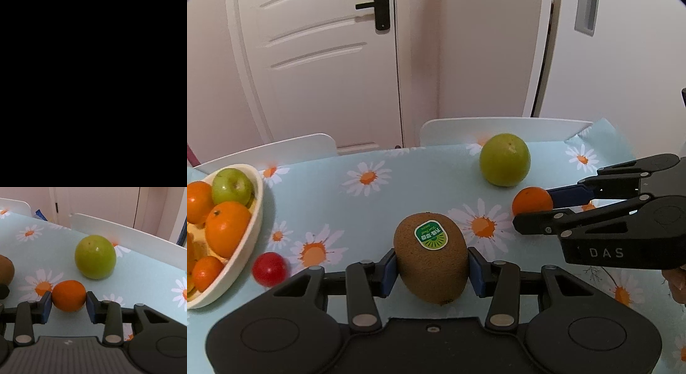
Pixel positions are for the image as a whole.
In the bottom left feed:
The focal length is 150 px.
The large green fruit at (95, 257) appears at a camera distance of 0.170 meters.
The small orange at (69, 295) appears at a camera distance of 0.130 meters.
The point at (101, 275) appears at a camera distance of 0.187 meters.
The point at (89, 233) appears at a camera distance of 0.255 meters.
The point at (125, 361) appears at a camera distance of 0.050 meters.
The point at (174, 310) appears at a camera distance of 0.176 meters.
